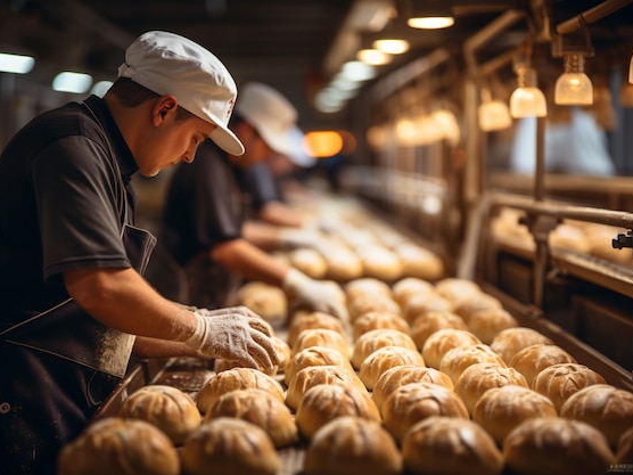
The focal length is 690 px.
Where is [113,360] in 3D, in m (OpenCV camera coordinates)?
(-0.68, 0.41, 2.30)

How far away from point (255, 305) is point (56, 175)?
86.8 inches

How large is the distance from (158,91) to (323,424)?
1.16 meters

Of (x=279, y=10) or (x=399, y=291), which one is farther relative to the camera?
(x=279, y=10)

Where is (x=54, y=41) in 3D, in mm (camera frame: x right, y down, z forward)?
(-2383, -1778, 6266)

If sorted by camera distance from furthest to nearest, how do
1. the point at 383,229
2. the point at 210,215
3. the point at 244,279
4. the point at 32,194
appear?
the point at 383,229
the point at 244,279
the point at 210,215
the point at 32,194

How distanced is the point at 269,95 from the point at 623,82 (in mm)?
2507

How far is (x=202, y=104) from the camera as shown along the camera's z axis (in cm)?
230

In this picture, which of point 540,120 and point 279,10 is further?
point 279,10

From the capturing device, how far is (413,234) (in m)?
7.13

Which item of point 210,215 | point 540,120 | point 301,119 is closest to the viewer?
point 540,120

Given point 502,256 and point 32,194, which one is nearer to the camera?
point 32,194

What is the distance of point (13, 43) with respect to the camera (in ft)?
17.4

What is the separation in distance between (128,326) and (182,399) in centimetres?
29

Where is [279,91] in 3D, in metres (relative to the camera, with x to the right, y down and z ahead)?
(-1.00, -3.95, 18.81)

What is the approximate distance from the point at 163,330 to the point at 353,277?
302cm

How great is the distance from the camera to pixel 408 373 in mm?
2245

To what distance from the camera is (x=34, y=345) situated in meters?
2.13

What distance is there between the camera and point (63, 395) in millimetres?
2188

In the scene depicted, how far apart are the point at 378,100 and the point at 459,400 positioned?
29.3 ft

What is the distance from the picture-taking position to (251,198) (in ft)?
23.2

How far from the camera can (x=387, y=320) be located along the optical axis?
125 inches

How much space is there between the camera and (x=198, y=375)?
2702 millimetres
